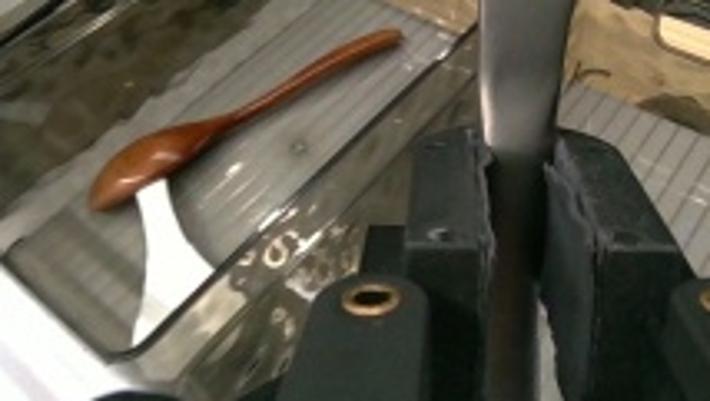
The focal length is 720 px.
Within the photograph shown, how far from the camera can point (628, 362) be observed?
2.88 inches

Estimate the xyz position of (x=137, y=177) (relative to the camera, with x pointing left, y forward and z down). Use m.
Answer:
(0.100, 0.352, -0.012)

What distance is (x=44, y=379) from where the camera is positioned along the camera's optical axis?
1.046 feet

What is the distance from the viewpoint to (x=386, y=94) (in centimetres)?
38.2

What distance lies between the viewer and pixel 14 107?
1.130ft

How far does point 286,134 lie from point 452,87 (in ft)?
0.38

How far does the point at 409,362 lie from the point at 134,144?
1.067ft

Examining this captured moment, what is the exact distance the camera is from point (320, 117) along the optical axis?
0.38 metres

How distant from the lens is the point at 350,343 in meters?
0.06

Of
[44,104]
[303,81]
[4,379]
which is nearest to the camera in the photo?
[4,379]

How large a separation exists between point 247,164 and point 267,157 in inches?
0.40

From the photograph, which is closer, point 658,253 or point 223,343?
point 658,253

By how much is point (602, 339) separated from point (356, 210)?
0.20 meters

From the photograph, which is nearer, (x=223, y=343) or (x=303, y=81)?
(x=223, y=343)

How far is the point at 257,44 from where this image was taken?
0.42m

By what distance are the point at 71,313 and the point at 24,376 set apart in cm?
3.0

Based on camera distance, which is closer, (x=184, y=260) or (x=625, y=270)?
(x=625, y=270)

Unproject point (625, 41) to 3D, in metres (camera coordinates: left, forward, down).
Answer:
(-0.133, 0.336, -0.078)

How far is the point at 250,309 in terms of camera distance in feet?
0.82

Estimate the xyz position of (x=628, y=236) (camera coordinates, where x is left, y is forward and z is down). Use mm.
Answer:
(-28, 72, 4)

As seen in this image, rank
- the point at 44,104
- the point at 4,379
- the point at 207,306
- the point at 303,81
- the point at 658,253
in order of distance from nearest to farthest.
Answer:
the point at 658,253, the point at 207,306, the point at 4,379, the point at 44,104, the point at 303,81

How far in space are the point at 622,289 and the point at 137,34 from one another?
13.58 inches

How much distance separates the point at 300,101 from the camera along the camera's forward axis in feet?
1.28
